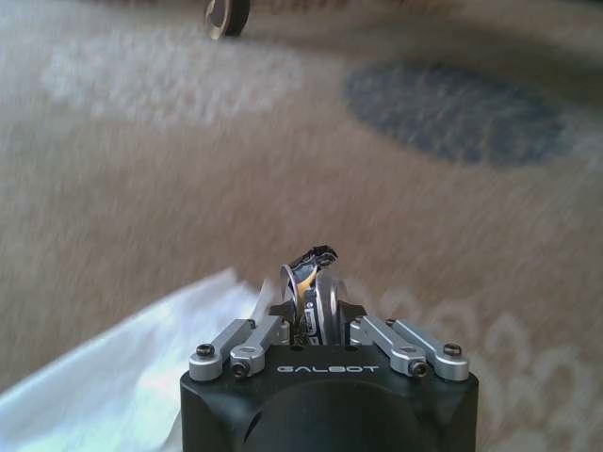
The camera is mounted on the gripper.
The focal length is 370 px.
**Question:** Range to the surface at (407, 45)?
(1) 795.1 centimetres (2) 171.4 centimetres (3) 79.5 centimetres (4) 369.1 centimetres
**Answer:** 3

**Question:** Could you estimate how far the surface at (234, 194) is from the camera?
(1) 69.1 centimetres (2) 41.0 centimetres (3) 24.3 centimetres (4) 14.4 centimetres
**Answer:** 2

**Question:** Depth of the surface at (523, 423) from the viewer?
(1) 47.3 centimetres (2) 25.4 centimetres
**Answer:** 2

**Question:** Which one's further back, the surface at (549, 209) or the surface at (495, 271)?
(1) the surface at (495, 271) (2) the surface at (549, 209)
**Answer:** 2

